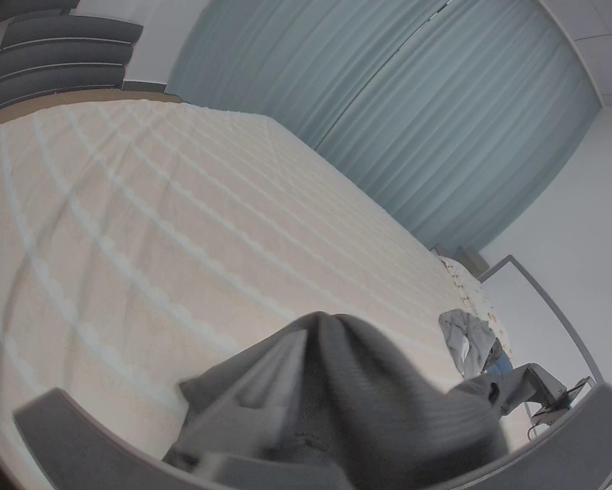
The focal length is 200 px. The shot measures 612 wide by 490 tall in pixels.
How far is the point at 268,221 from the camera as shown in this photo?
372 mm

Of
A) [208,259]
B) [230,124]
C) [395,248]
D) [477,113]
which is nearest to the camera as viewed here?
[208,259]

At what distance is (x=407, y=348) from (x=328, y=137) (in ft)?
4.455

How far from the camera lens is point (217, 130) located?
50.9 cm

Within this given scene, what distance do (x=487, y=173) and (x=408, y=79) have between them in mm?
917

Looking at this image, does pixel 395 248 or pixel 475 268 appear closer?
pixel 395 248

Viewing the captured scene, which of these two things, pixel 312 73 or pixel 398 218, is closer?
pixel 312 73

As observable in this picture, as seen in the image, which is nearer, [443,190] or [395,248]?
[395,248]

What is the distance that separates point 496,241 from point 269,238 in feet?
6.496

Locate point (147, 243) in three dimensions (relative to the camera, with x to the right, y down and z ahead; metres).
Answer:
(-0.188, 0.000, 0.201)

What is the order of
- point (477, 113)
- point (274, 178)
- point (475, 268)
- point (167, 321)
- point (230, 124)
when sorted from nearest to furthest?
point (167, 321), point (274, 178), point (230, 124), point (477, 113), point (475, 268)

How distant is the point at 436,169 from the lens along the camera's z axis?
1184mm

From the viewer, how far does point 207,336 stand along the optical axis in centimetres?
18.2

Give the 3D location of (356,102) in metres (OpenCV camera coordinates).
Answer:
(0.321, -0.967, 1.112)

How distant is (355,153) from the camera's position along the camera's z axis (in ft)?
4.230

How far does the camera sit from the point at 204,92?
1.311 meters

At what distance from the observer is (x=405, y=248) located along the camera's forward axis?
852 mm

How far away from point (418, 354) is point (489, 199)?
1.590 metres

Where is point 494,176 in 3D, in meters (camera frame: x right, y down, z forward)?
(1.456, -0.522, 1.059)

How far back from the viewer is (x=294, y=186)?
0.554m

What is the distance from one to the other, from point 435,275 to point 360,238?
23.45 inches

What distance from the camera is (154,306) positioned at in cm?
16.7

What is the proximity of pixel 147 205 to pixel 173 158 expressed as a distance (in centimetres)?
14.6
